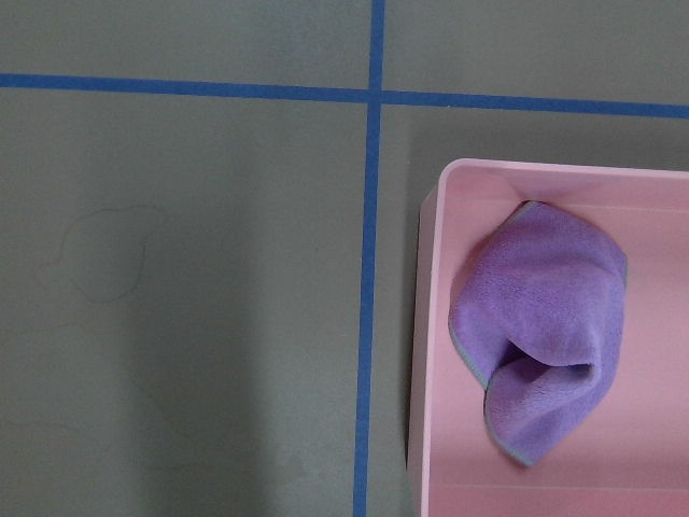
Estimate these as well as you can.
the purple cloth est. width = 5.3 inches
